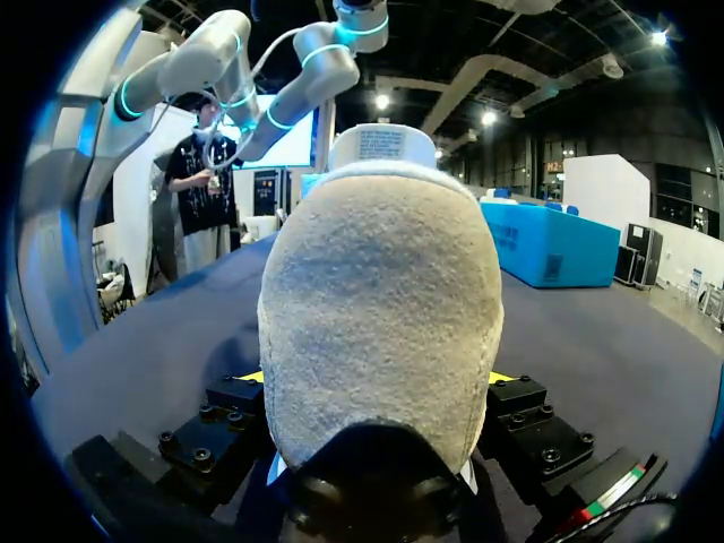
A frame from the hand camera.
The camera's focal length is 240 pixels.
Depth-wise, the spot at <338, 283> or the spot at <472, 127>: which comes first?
spot at <338, 283>
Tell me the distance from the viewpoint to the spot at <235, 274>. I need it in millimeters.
367
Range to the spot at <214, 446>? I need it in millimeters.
40
